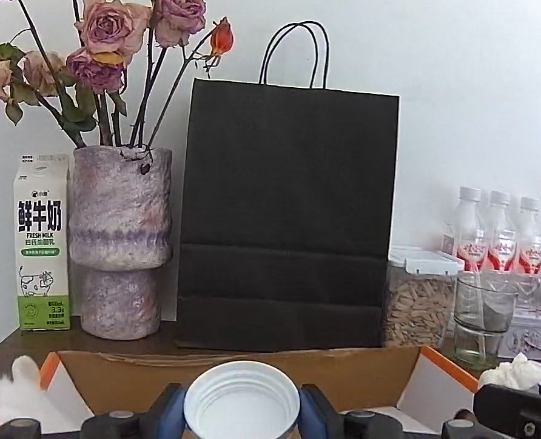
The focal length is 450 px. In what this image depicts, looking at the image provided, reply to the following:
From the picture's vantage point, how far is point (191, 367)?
34.7 centimetres

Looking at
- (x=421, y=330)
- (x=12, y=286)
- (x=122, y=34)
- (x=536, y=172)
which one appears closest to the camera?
(x=122, y=34)

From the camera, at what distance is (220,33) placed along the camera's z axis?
1.365 feet

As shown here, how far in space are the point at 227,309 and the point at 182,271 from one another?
0.071 meters

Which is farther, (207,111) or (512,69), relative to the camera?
(512,69)

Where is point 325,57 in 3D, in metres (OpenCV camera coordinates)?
(0.082, -0.237, 0.628)

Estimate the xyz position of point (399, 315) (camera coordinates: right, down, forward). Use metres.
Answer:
(0.171, 0.122, 0.568)

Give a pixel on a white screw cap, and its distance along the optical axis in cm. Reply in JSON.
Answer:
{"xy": [242, 415], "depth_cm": 12.6}

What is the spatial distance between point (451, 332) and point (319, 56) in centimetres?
43.1

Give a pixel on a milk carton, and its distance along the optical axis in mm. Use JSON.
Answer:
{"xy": [42, 254], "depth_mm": 532}

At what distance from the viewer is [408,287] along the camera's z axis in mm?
563

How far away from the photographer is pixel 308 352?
367 millimetres

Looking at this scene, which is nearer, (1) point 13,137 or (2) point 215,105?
(2) point 215,105

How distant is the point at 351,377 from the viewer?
37.7cm

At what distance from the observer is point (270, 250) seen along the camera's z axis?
1.779ft

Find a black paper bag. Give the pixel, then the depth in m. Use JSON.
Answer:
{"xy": [287, 218], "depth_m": 0.542}

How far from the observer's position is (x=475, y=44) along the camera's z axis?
650 mm

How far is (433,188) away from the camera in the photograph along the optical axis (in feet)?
2.181

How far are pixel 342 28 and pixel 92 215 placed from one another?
1.442ft

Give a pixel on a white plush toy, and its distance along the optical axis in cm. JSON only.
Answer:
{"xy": [5, 405], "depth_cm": 16.0}

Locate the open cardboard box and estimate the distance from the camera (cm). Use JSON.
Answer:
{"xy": [141, 381], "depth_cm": 33.8}

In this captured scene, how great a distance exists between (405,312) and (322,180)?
0.203m
